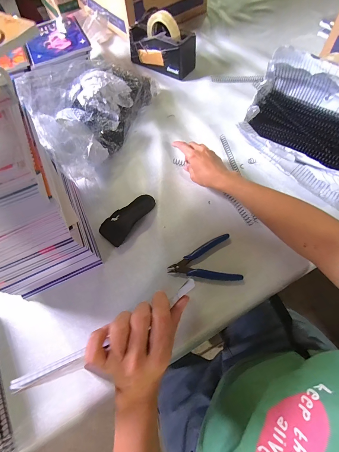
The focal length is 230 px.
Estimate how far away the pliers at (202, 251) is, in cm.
40.2
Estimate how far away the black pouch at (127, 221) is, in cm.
45.1
